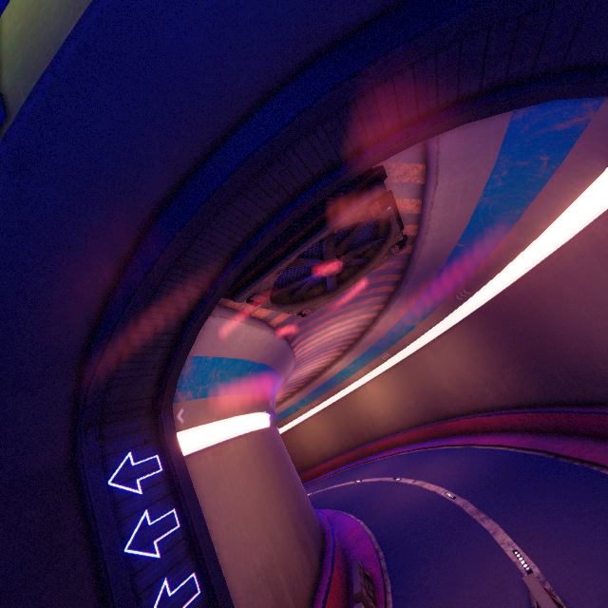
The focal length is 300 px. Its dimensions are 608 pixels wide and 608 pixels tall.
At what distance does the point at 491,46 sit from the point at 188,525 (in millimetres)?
11975

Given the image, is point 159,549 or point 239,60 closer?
point 239,60

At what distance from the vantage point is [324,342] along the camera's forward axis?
26.7 meters

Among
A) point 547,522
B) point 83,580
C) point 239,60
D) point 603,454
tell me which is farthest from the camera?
point 603,454

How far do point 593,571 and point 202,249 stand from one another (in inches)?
523

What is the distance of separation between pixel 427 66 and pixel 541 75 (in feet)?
7.39

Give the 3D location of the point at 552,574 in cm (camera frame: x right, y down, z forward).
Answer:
(712, 774, 871)

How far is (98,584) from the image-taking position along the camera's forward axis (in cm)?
582

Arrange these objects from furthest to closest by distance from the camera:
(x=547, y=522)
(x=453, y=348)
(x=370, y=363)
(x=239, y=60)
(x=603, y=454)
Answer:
(x=370, y=363), (x=453, y=348), (x=603, y=454), (x=547, y=522), (x=239, y=60)

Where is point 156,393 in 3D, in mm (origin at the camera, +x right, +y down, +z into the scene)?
(-4229, 2570, 8703)

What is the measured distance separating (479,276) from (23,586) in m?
18.7

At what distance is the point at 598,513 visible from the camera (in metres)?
9.91

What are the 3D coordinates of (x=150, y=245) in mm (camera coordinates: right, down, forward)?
(-3286, -1251, 6512)

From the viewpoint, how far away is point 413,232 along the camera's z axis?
13.5 metres

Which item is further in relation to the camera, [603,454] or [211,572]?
[603,454]

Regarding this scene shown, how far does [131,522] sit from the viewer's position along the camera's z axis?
6.81 meters

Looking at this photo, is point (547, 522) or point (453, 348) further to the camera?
point (453, 348)

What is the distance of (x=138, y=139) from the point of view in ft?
17.1

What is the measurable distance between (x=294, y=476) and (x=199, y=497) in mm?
8905

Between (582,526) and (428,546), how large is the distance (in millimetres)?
6006

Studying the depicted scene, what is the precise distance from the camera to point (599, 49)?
5109 millimetres

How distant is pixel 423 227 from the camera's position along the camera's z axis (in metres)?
12.7

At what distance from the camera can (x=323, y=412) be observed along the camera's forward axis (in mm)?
43312
